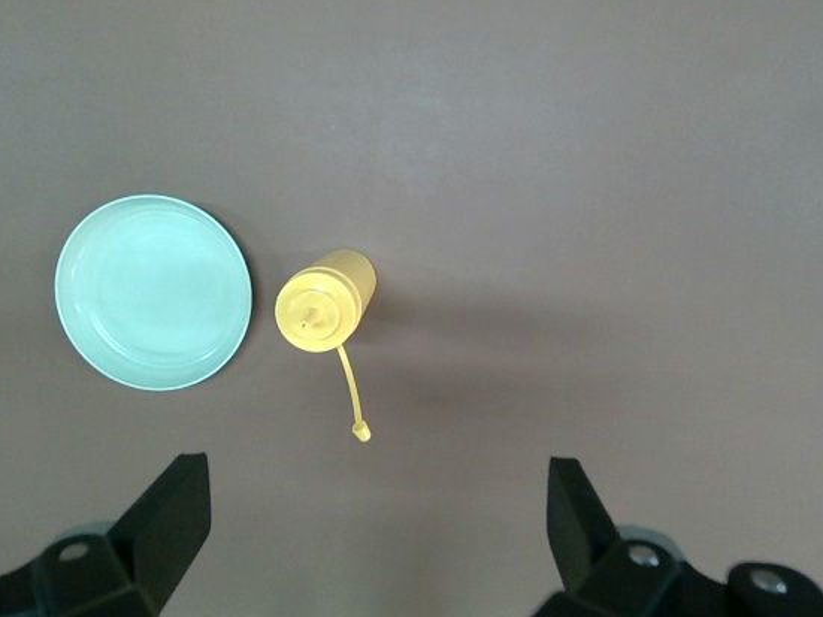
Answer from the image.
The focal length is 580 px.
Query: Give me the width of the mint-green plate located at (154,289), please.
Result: 7.8 inches
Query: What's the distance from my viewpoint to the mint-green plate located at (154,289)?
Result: 23.3 inches
